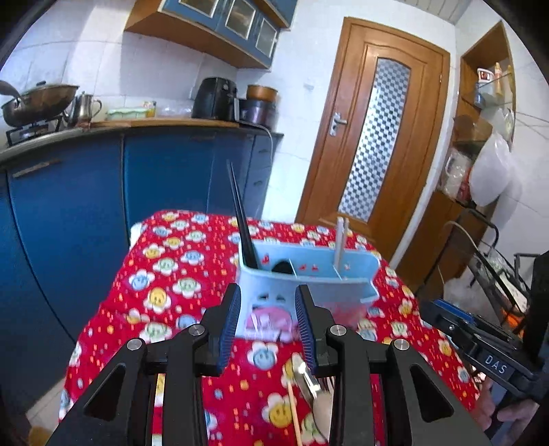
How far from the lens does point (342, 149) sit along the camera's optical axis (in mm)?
1374

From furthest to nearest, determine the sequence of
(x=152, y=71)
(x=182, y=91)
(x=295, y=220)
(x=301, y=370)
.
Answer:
(x=295, y=220) → (x=182, y=91) → (x=152, y=71) → (x=301, y=370)

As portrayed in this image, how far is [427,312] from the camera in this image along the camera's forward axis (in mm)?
139

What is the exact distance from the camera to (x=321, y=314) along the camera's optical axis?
8.8 cm

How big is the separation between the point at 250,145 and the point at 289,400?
1239 mm

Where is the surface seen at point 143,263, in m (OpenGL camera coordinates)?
(-0.206, -0.047, -0.301)

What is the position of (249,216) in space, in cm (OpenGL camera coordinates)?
(-15.7, 14.4, -161.3)

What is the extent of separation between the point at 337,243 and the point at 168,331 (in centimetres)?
24.2

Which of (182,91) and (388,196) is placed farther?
(388,196)

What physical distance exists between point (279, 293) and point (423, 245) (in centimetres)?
135.3

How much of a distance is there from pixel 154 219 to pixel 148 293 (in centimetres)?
23.1

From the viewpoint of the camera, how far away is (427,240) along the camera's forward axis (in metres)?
1.10

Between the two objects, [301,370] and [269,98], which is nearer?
[301,370]

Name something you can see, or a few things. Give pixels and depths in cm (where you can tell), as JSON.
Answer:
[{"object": "wire rack", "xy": [494, 274]}, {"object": "red flowered tablecloth", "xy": [192, 274], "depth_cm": 31.8}, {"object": "wooden stick", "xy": [294, 412], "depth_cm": 16.2}, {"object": "metal utensil", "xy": [311, 381]}, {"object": "wooden door", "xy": [371, 137], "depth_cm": 126.3}, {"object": "light blue utensil holder", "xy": [309, 278], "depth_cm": 20.5}]

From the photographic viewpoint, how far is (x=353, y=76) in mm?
1112

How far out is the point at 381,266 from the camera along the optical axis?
462 millimetres

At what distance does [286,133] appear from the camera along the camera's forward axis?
1488 mm

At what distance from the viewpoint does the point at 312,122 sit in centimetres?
137.9
